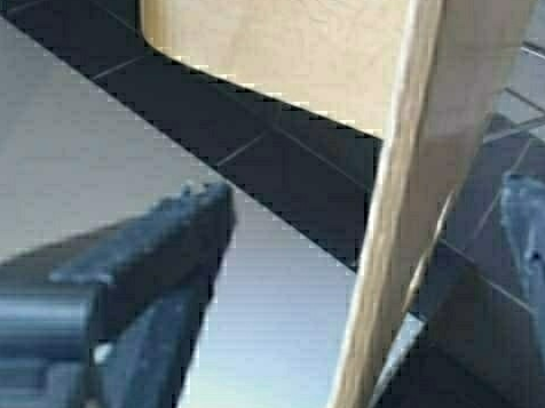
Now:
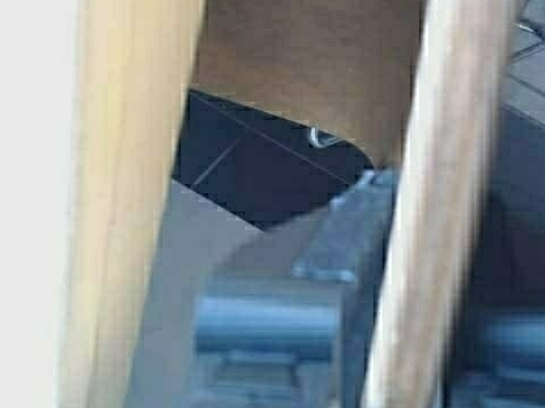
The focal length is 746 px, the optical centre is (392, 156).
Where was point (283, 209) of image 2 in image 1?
[339, 215]
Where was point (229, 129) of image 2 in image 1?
[298, 145]
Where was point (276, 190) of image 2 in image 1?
[335, 198]
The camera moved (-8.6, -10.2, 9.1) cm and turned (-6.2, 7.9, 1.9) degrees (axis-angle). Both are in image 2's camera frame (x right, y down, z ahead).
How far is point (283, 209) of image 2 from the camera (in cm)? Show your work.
In image 1: (339, 215)
Lens distortion: small
With the camera's turn undone = (339, 215) rotated by (6.2, -7.9, -1.9) degrees = (235, 138)
Disparity in y = 138 − 209 = -71 px
Pixels from centre = 138 − 156 = -18 px
Depth = (focal length × move down − pixels from centre × move ahead) ÷ disparity = (746 × (-10.2) − (-18) × 9.1) ÷ (-71) = (-7609.2 − (-163.8)) ÷ (-71) = -7445.4 ÷ (-71) = 104.9 cm
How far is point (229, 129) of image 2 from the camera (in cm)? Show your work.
In image 1: (298, 145)
Lens distortion: small
With the camera's turn undone = (298, 145) rotated by (6.2, -7.9, -1.9) degrees = (188, 67)
Disparity in y = 67 − 129 = -62 px
Pixels from centre = 67 − 156 = -89 px
Depth = (focal length × move down − pixels from centre × move ahead) ÷ disparity = (746 × (-10.2) − (-89) × 9.1) ÷ (-62) = (-7609.2 − (-809.9)) ÷ (-62) = -6799.3 ÷ (-62) = 109.7 cm
